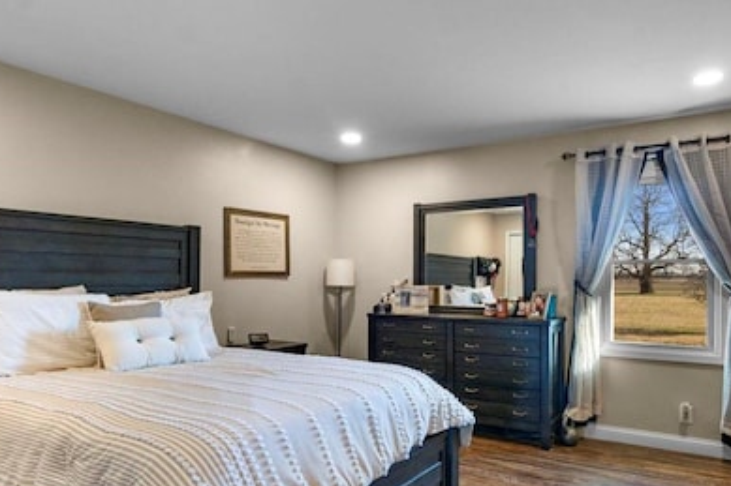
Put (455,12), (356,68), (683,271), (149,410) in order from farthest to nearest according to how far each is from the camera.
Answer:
1. (683,271)
2. (356,68)
3. (455,12)
4. (149,410)

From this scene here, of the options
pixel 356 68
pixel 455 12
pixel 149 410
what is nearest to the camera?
pixel 149 410

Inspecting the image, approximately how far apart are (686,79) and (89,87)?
12.5ft

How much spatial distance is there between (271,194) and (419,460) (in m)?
3.08

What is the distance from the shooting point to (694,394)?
359 centimetres

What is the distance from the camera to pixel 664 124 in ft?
12.5

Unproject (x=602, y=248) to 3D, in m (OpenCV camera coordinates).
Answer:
(1.91, 0.05, 3.97)

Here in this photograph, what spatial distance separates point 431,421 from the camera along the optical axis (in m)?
2.58

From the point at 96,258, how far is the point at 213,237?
0.98m

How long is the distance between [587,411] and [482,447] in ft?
2.95

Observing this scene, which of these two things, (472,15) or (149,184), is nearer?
(472,15)

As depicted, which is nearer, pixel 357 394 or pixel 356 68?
pixel 357 394

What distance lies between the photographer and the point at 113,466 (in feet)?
5.55

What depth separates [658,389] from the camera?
3.75 m

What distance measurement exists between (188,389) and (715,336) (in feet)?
11.9

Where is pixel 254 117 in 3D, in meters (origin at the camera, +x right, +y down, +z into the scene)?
(-0.83, -0.96, 4.19)

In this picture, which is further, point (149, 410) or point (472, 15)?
point (472, 15)

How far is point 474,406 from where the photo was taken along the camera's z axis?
4124 millimetres

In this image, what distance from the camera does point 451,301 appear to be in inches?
187

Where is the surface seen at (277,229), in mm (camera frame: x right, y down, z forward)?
(-796, -109, 4974)

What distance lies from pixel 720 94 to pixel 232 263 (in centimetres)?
390

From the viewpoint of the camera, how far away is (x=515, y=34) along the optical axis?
2.63 m

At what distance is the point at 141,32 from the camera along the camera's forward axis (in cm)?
285
